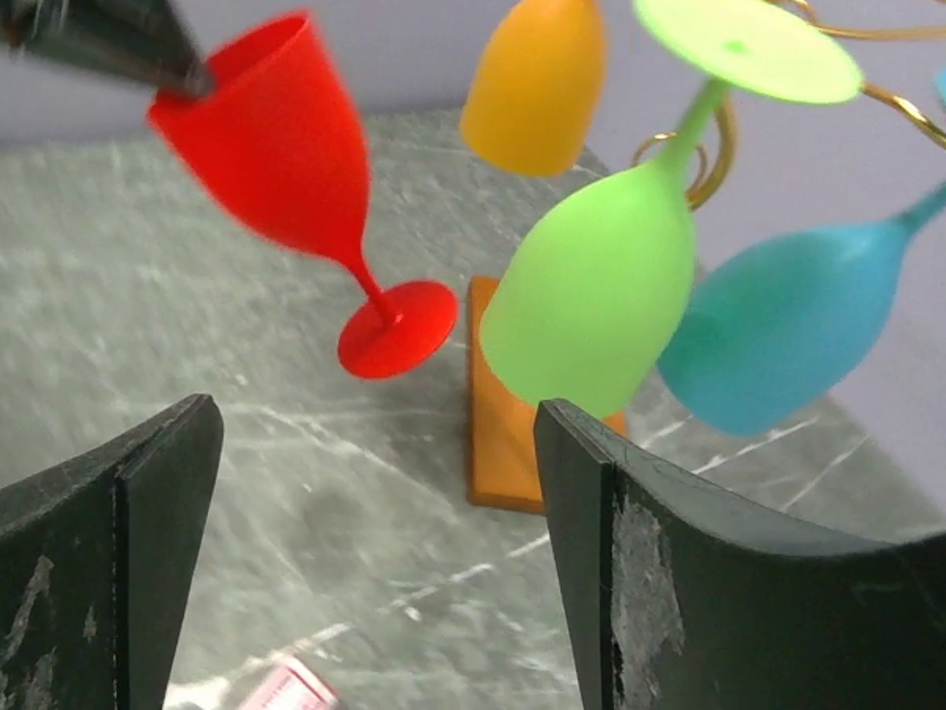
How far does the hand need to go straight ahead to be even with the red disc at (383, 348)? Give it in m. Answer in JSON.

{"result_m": 0.150}

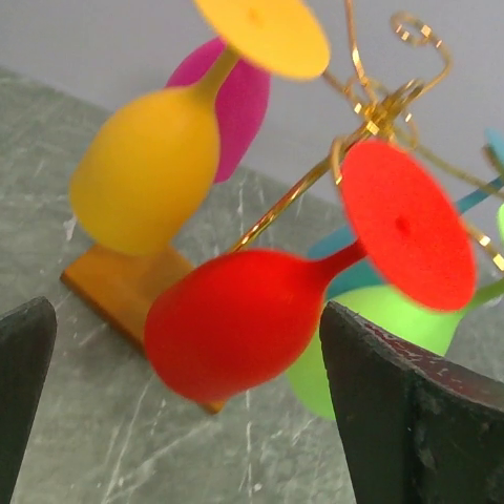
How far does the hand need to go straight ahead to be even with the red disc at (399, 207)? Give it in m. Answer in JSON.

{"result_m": 0.047}

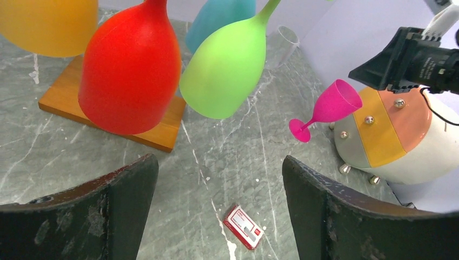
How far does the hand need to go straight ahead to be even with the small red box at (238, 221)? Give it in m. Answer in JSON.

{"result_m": 0.053}

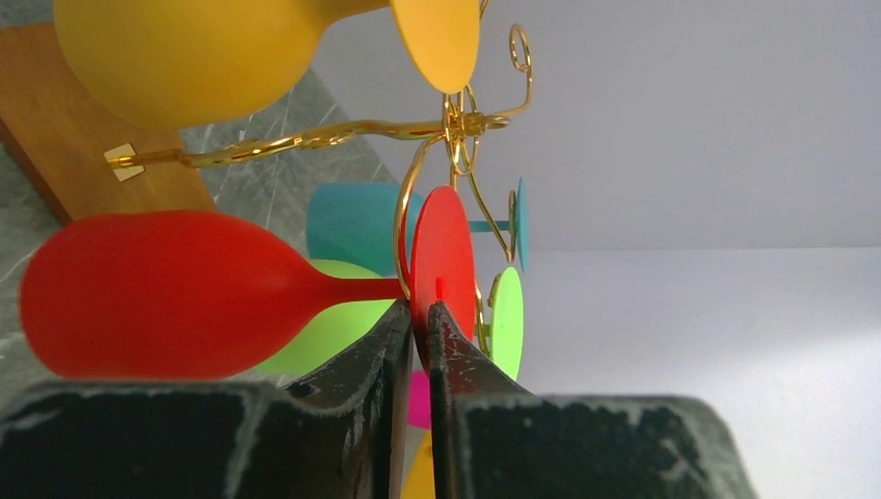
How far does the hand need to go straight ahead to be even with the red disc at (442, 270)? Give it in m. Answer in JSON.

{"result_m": 0.015}

